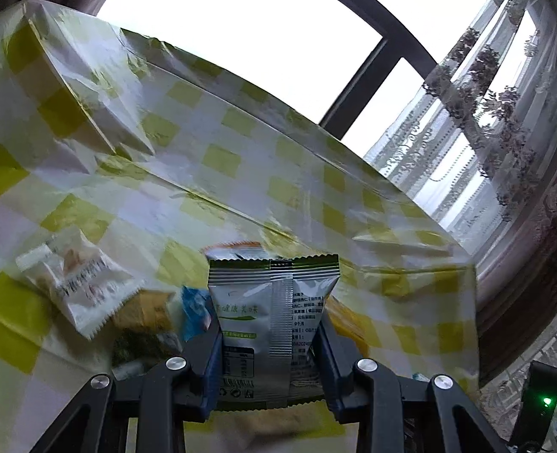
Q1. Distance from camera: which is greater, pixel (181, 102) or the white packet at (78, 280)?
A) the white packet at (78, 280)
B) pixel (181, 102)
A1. B

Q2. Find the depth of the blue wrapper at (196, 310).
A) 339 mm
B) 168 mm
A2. B

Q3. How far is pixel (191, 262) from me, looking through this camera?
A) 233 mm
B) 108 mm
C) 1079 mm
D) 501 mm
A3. A

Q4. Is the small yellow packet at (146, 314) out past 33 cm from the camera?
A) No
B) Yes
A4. A

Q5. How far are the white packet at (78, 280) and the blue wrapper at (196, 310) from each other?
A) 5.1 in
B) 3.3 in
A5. B

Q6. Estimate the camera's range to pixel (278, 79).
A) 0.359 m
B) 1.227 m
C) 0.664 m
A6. C

